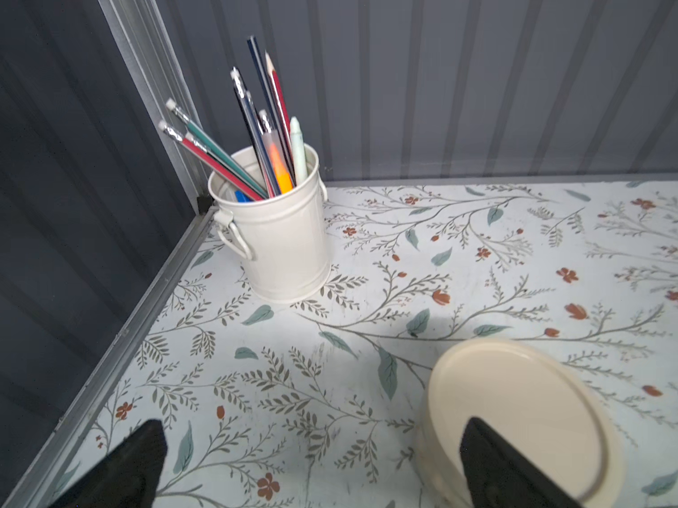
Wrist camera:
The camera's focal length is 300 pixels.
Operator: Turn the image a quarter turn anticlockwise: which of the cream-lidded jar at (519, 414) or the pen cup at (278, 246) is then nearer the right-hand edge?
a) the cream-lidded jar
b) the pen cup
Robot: a
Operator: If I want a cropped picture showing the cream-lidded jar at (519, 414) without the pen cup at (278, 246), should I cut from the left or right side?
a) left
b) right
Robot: a
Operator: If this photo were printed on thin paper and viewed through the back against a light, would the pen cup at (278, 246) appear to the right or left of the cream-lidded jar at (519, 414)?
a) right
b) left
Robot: a
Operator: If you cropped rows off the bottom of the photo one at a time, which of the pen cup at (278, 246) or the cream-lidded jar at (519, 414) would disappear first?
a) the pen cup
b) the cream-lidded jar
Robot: b
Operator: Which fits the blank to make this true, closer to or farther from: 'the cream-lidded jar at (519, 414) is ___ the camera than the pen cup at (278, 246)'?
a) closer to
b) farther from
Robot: a
